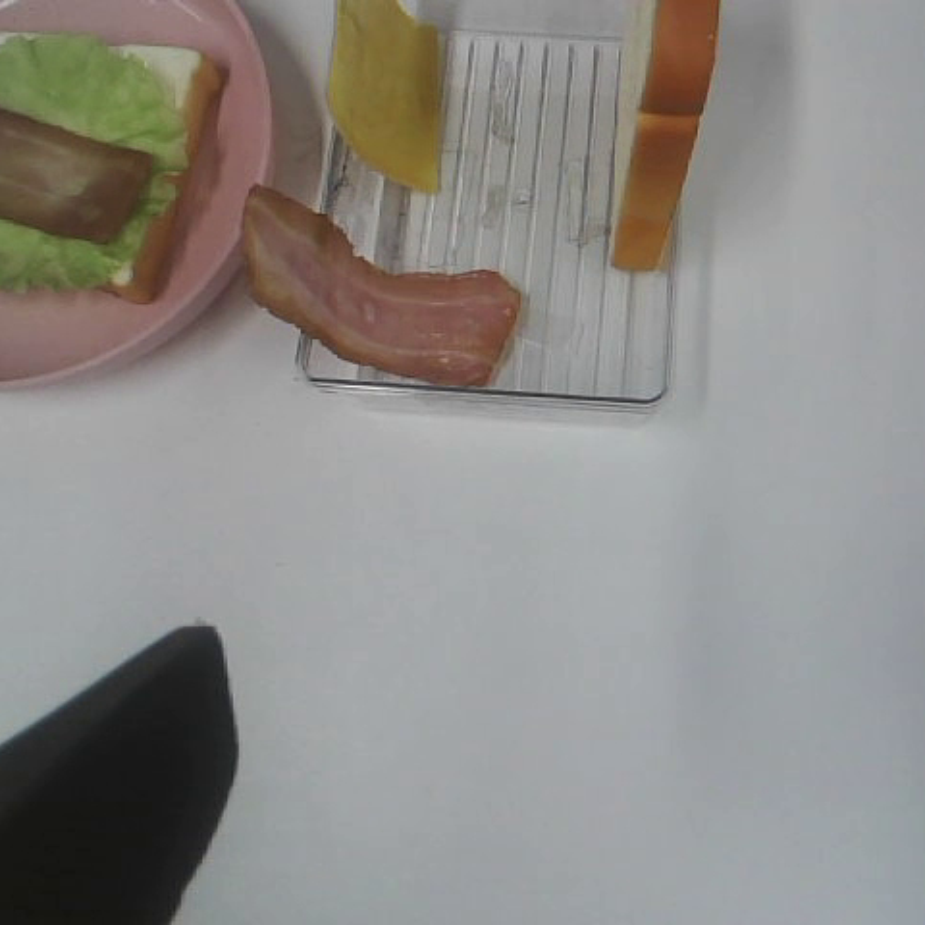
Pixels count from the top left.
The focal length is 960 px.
Would a move to the left bring the gripper in line with the bacon strip seen at (440, 328)?
Answer:
yes
From the wrist camera view, how far is the sandwich seen at (132, 97) from the fingertips?
Answer:
367 mm
Give the along-axis distance from the fingertip plane to the bacon strip seen at (440, 328).
Answer:
269 mm
